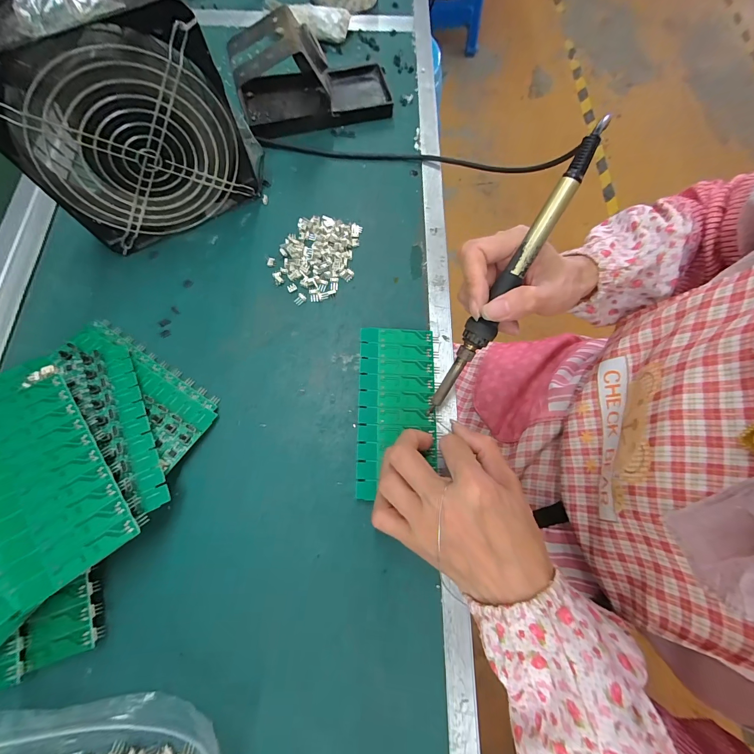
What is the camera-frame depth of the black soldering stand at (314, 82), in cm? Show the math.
Edges: (237, 92), (379, 67)
True size across the line of sight ≈ 14.8 cm
Size in pixels = √((379 - 237)² + (92 - 67)²) = 144 px
Focal length ≈ 330 px
Depth = focal length · true size / size in pixels = 330 · 14.8 / 144 = 33.9 cm
